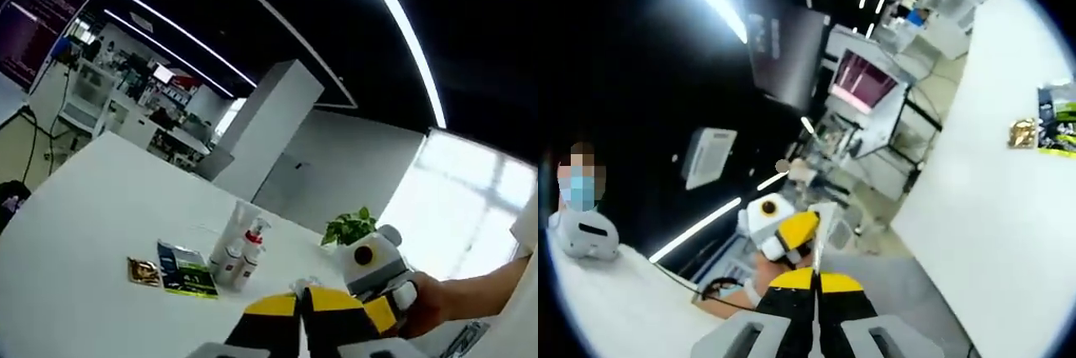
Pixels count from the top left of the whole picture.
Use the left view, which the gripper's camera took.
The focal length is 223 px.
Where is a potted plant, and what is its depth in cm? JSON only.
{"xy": [351, 227], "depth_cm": 120.5}
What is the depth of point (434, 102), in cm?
194.8
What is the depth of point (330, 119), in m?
3.962
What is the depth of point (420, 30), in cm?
145.0
